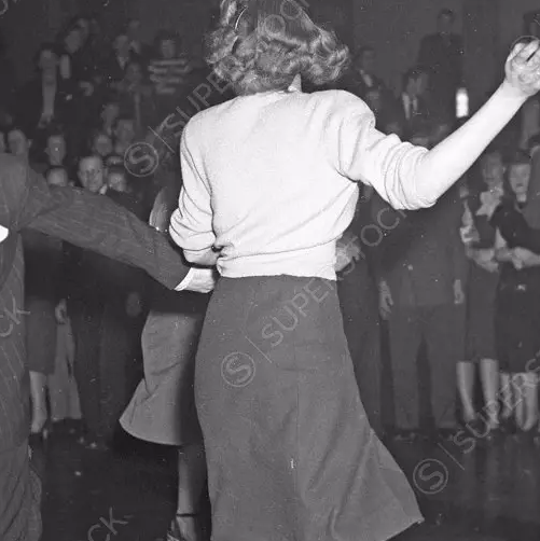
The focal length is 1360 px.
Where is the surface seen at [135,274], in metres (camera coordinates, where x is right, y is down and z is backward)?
(-0.74, 0.02, -7.48)

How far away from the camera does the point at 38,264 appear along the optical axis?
8.50 m

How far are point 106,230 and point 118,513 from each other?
2851mm

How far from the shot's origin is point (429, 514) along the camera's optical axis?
583 cm

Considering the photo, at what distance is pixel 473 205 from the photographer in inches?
312

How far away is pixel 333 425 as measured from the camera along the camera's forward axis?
2907 millimetres

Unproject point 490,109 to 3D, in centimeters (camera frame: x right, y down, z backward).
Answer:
(43, -31, -262)

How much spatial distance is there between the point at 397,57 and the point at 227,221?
9.33m

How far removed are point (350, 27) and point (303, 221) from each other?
31.6ft

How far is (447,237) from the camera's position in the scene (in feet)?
25.9

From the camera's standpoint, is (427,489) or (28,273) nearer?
(427,489)

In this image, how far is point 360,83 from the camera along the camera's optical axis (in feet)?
26.0

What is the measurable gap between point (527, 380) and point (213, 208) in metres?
5.09

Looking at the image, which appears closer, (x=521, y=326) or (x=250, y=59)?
(x=250, y=59)

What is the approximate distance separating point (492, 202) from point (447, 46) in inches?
116

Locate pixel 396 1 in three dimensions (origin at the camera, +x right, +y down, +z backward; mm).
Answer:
(1120, -2386, -12098)

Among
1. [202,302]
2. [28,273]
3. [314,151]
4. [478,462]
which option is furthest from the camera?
[28,273]

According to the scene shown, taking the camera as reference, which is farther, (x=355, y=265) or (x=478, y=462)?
(x=478, y=462)

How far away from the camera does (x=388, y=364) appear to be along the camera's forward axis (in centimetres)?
825

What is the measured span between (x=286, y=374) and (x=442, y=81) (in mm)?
7910

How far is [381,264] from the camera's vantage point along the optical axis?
809 cm

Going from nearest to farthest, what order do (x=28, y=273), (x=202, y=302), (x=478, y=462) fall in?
(x=202, y=302) < (x=478, y=462) < (x=28, y=273)

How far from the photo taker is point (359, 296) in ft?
20.2
